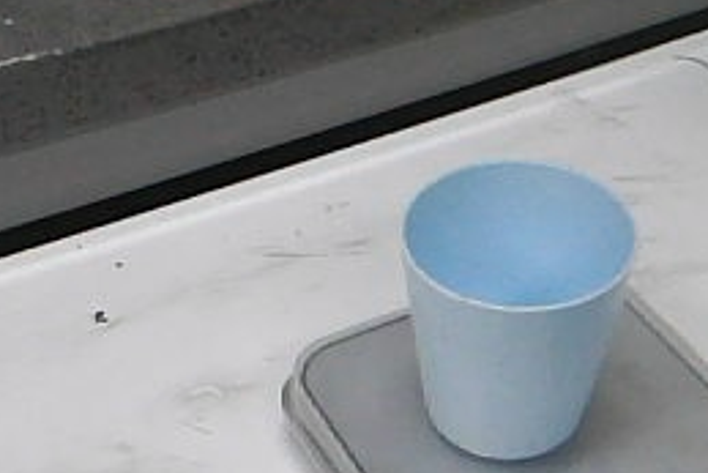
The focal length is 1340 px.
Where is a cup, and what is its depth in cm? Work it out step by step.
Location: (515, 247)
Edge pixels: (520, 162), (520, 457)
Span in the image = 457 - 162 = 295 px
Actual span: about 9.9 cm
Depth = focal length * actual span / span in the image = 1340 * 9.9 / 295 = 45.0 cm
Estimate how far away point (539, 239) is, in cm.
45.7
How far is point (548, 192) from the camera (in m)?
0.448
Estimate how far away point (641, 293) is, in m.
0.581
